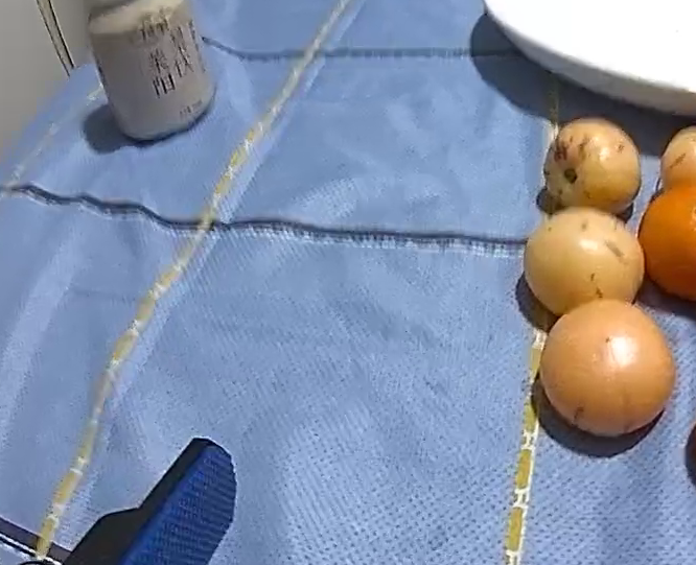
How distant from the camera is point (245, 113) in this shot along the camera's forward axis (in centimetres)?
36.2

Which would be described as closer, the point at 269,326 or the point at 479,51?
the point at 269,326

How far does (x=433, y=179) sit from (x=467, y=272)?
62 millimetres

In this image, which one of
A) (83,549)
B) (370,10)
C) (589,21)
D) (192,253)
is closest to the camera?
(83,549)

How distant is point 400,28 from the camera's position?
40.9cm

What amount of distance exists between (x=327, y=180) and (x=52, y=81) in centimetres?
143.0

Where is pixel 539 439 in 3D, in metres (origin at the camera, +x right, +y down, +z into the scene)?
(0.059, 0.050, 0.192)

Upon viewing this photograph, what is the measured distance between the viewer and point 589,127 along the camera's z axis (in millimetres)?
239

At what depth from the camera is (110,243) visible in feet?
0.989

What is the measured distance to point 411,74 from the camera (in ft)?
1.191

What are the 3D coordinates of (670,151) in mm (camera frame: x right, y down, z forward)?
(129, -54, 233)

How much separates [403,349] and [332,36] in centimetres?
27.0

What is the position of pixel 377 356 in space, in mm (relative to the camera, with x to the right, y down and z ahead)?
(10, 26, 228)

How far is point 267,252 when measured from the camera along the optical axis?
27.6 cm

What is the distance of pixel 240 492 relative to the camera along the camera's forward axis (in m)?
0.199

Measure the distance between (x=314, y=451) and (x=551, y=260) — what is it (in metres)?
0.103

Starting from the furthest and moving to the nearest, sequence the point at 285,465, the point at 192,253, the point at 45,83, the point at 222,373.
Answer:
the point at 45,83
the point at 192,253
the point at 222,373
the point at 285,465

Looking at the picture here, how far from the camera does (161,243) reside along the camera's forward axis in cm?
29.4

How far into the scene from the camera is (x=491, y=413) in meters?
0.203

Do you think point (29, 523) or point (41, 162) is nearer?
point (29, 523)

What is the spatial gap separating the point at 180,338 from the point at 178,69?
0.552 feet

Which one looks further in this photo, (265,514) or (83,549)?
(265,514)

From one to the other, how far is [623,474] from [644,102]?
0.186m
